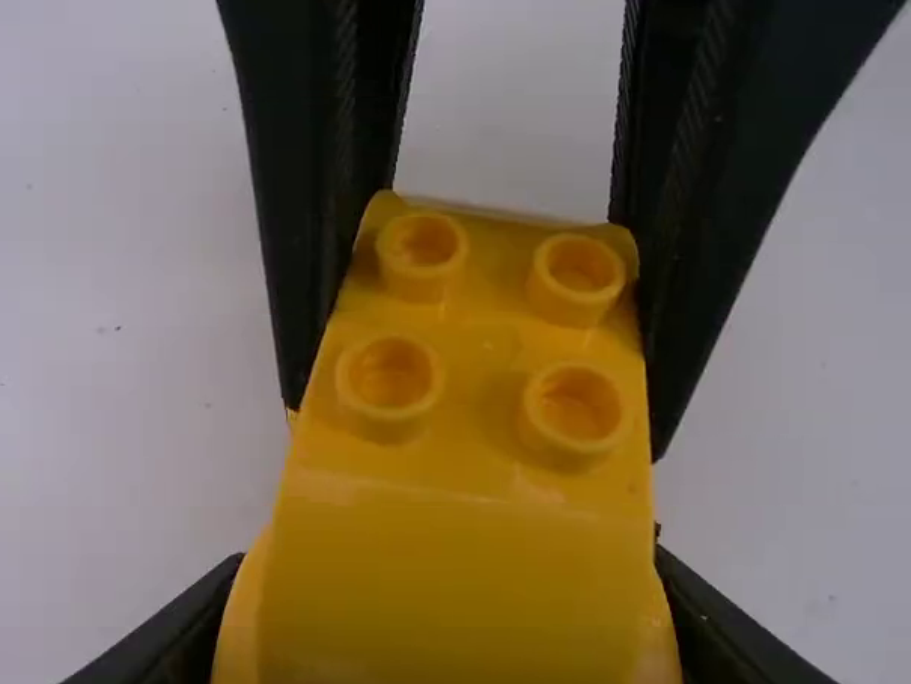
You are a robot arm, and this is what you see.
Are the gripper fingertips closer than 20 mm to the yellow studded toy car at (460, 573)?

No

